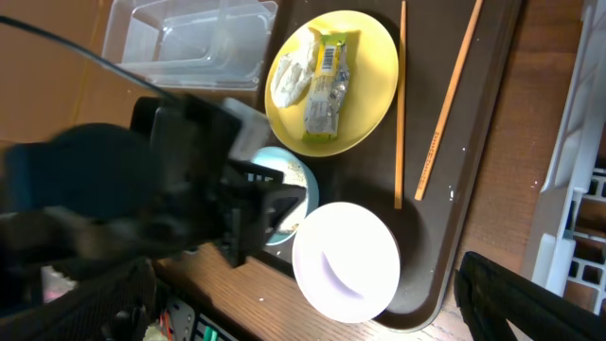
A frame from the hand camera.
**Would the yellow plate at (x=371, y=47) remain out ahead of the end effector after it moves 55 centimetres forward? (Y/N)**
N.

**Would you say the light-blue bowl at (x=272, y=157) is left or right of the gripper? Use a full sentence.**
With the gripper as reference, the light-blue bowl sits to the left.

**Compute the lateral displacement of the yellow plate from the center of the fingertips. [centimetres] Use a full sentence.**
The horizontal offset in the image from the tool tip to the yellow plate is 8.2 centimetres to the right.

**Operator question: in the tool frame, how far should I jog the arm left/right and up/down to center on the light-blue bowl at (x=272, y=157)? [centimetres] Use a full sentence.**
The sideways and vertical offset from the gripper's axis to the light-blue bowl at (x=272, y=157) is 3.8 centimetres to the left and 8.2 centimetres down.

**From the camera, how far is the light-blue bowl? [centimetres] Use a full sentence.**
The estimated depth of the light-blue bowl from the camera is 40.0 centimetres.

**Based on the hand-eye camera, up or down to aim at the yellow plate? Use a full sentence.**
Going by the hand-eye camera, the hand must shift toward the yellow plate up.

